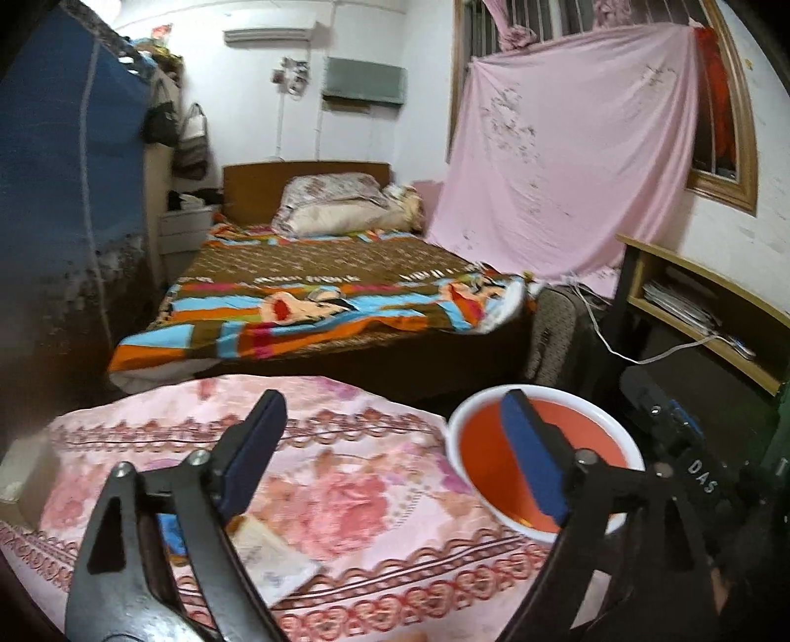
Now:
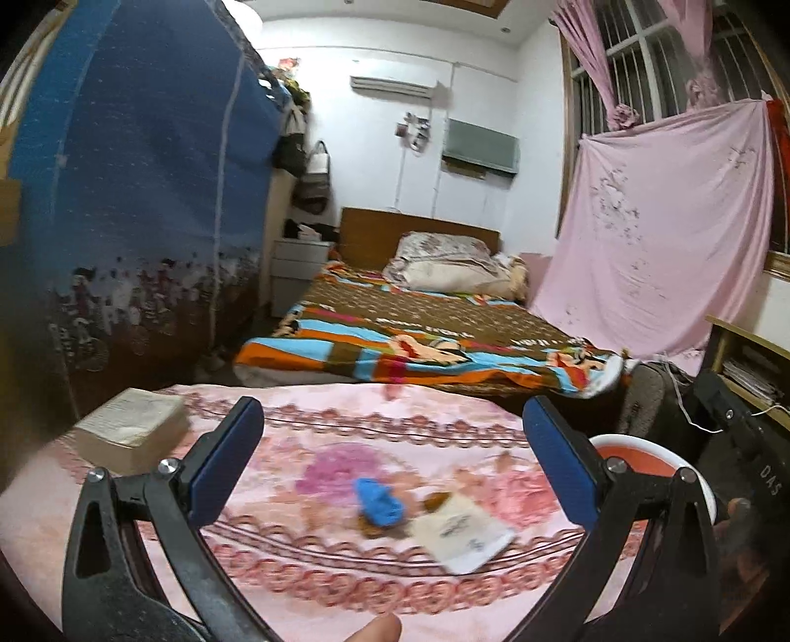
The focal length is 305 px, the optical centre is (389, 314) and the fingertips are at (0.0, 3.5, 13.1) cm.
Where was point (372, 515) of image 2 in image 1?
[171, 545]
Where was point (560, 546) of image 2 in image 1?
[376, 586]
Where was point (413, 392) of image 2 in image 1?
[228, 384]
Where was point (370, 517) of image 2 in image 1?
[170, 547]
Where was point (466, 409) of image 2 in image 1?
[287, 395]
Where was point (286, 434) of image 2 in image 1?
[115, 458]
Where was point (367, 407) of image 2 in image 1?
[183, 412]
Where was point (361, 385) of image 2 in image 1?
[183, 384]
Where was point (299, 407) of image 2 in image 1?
[128, 423]
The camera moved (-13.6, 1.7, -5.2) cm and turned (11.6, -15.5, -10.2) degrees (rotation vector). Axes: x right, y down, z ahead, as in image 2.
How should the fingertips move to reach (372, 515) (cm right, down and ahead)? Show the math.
Match in image 1: (171, 545)
Lens distortion: too large to triangulate
Depth by eye: about 18.0 cm
Right of the camera: about -1.2 cm
Down from the camera: about 14.2 cm
Offset = (right, down, depth) - fingertips = (-1.2, 14.2, 18.0) - (0.0, 3.5, 13.1) = (-1.2, 10.7, 4.9) cm
Is that point where the fingertips would close? no
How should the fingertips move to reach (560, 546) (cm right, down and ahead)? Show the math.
Match in image 1: (376, 586)
Lens distortion: large, but it has little effect on this depth
With the camera's turn undone = (376, 586) rotated by (-11.6, 15.5, 10.2) degrees = (399, 723)
Disparity in y = 723 - 546 = 177 px
Pixels from centre = 723 - 314 = 409 px
Depth = (focal length * move down - pixels from centre * move ahead) / disparity = (305 * 1.7 - 409 * (-5.2)) / 177 = (518.5 - (-2126.8)) / 177 = 2645.3 / 177 = 14.9 cm
Right of the camera: about 12.8 cm
Down from the camera: about 17.3 cm
Offset = (right, down, depth) - fingertips = (12.8, 17.3, 14.9) - (0.0, 3.5, 13.1) = (12.8, 13.8, 1.8) cm
Is that point where the fingertips would close? no
